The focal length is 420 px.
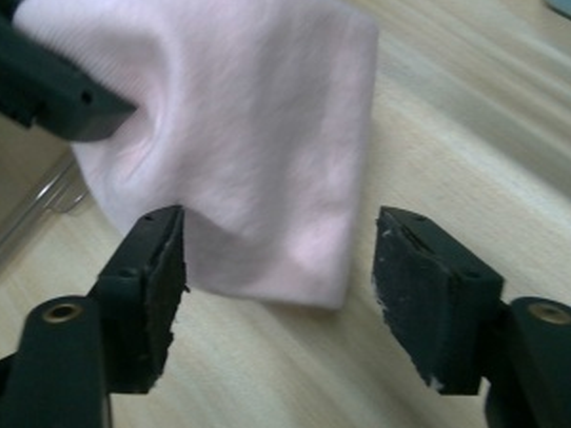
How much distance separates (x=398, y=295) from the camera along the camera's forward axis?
0.272ft

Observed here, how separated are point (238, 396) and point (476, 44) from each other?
0.446 feet

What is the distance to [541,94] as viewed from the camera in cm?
13.3

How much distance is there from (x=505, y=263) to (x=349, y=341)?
0.050 metres

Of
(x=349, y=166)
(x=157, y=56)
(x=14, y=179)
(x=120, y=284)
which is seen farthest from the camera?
(x=14, y=179)

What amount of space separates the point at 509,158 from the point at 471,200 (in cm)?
1.7

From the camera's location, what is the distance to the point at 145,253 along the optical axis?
0.071m

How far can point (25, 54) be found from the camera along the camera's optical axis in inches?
3.24

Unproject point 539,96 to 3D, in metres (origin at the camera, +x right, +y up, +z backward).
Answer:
(0.077, 0.036, -0.133)

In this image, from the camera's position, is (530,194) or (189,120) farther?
(530,194)

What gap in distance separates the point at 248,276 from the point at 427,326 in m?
0.056

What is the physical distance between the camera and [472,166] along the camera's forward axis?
0.132 metres

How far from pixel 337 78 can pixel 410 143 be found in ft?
0.134

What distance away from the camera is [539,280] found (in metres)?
0.122

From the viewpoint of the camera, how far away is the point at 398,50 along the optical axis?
0.144 m

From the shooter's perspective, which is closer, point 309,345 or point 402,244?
point 402,244

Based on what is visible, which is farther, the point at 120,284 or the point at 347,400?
the point at 347,400

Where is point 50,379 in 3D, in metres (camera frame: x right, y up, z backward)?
(-0.030, -0.021, -0.050)

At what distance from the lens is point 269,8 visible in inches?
3.56

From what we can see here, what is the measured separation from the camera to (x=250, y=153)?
0.336 ft

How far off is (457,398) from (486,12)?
0.395 ft

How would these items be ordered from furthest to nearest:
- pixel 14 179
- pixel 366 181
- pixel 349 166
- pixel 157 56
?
pixel 14 179 → pixel 366 181 → pixel 349 166 → pixel 157 56

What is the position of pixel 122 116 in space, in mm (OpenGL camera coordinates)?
(-40, 24, -98)
